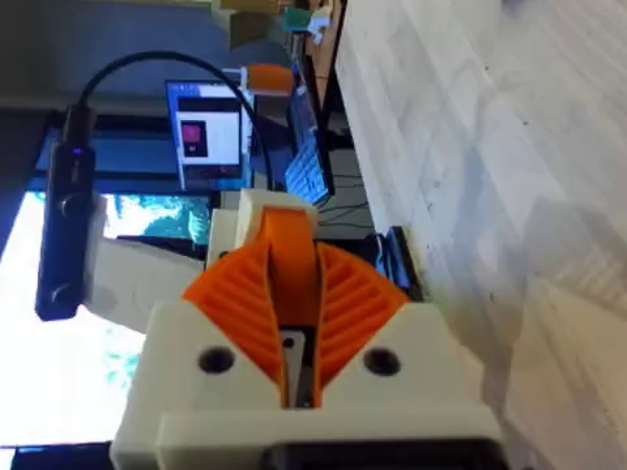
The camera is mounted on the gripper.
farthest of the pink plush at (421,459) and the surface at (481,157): Not in view.
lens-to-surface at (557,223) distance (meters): 0.28
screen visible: True.
